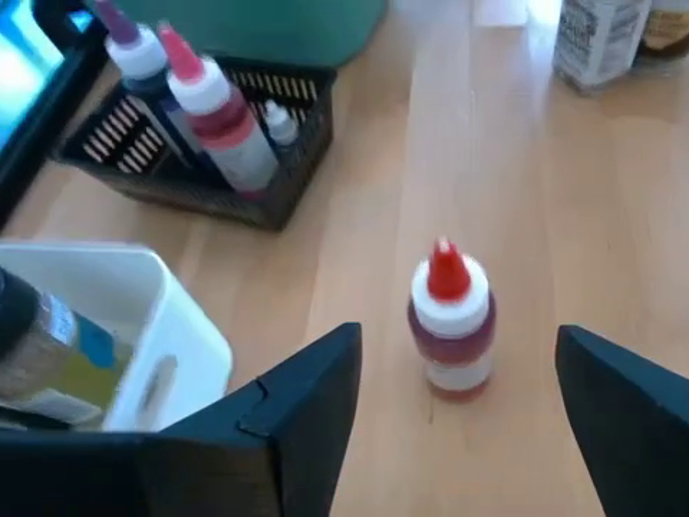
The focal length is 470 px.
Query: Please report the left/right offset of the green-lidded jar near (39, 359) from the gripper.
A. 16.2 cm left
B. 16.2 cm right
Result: A
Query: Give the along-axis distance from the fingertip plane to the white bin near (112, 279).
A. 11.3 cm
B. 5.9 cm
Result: A
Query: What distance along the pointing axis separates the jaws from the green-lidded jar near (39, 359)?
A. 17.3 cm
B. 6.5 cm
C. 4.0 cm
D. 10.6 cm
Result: B
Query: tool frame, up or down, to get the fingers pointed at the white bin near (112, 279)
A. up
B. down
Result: B
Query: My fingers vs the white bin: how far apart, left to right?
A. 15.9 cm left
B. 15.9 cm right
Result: A
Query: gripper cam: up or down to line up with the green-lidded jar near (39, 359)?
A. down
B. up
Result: A
